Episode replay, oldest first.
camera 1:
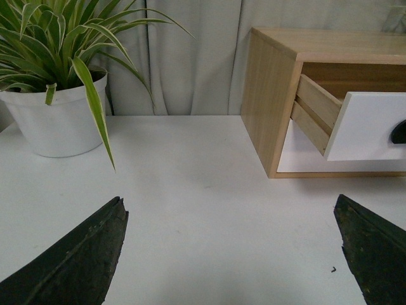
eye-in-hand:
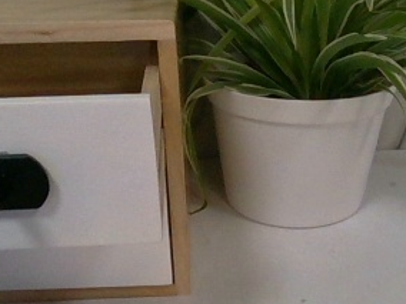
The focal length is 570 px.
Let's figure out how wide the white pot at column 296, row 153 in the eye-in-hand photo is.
Looks like 13.9 centimetres.

